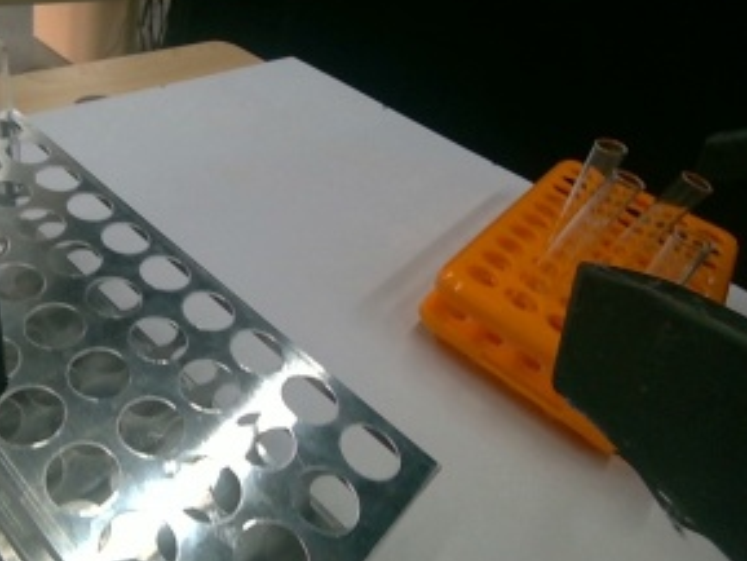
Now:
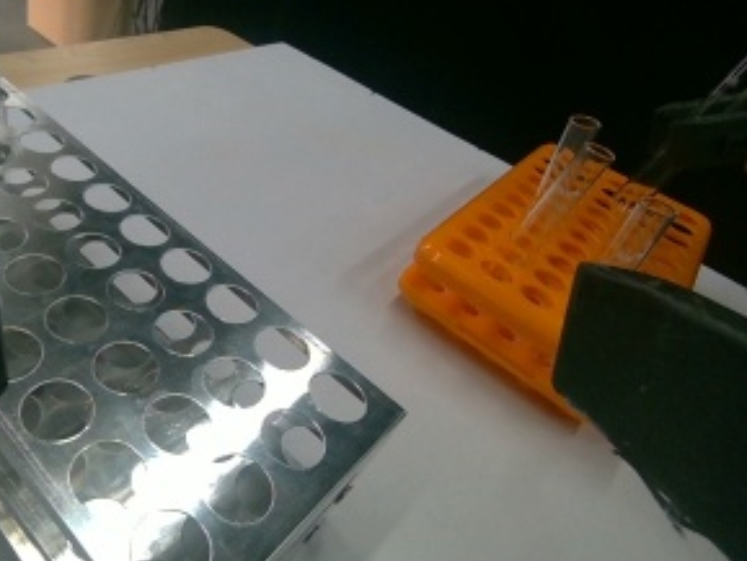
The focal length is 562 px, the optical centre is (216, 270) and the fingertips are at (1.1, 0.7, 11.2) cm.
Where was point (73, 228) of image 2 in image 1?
[92, 273]
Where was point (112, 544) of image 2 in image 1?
out of view
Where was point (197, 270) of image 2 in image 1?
[220, 314]
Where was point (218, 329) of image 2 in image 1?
[243, 379]
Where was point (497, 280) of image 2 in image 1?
[521, 308]
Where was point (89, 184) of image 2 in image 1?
[106, 224]
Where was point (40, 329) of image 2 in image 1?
[61, 386]
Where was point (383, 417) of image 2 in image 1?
[417, 473]
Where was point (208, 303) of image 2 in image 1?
[232, 351]
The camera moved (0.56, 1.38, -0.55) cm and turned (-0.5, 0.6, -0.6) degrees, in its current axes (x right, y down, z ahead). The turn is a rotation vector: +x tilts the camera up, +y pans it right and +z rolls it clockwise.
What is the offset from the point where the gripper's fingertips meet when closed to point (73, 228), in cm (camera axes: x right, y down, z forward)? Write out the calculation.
Same point in image 1: (92, 273)
Lens distortion: small
With the camera's turn undone = (92, 273) rotated by (0.5, -0.6, 0.6) degrees = (86, 267)
Parallax in y = 267 - 228 = 39 px
Pixels from centre = 267 - 270 = -3 px
Depth = (focal length · move down - pixels from centre · move ahead) / parallax = (562 · 1.38 - (-3) · (-0.55)) / 39 = (775.56 - 1.65) / 39 = 773.91 / 39 = 19.8 cm
Right of the camera = (x - centre x) · depth / focal length = (73 - 216) · 19.8 / 562 = -5.0 cm
Down from the camera = (y - centre y) · depth / focal length = (228 - 270) · 19.8 / 562 = -1.5 cm
From the fingertips = (right, down, depth) - fingertips = (-5.0, -1.5, 19.8) - (1.1, 0.7, 11.2) = (-6.1, -2.2, 8.6) cm
Would the fingertips close on that exact spot? no
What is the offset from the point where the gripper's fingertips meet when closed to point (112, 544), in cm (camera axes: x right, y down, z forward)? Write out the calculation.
Same point in image 1: out of view, so can't triangulate
Depth ≈ 12.6 cm
Right of the camera = (x - centre x) · depth / focal length = (112 - 216) · 12.6 / 562 = -2.3 cm
Down from the camera = (y - centre y) · depth / focal length = (544 - 270) · 12.6 / 562 = 6.1 cm
From the fingertips = (right, down, depth) - fingertips = (-2.3, 6.1, 12.6) - (1.1, 0.7, 11.2) = (-3.4, 5.4, 1.4) cm
Would the fingertips close on that exact spot? no
